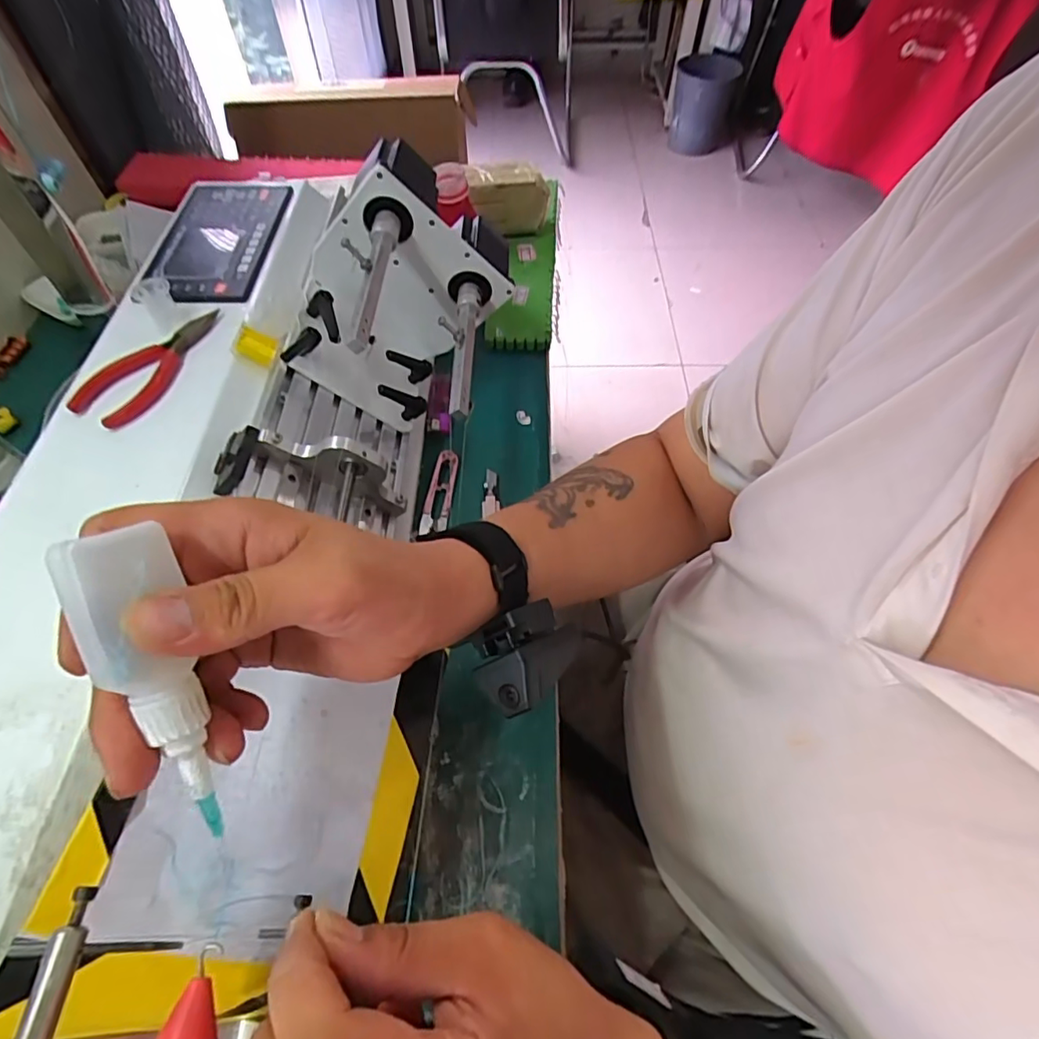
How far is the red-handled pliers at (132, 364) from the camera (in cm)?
41.2
